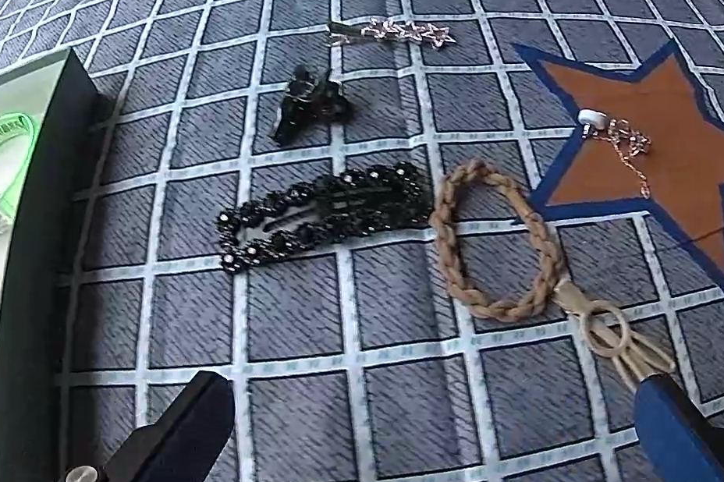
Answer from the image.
est. length of the black beaded barrette: 0.081 m
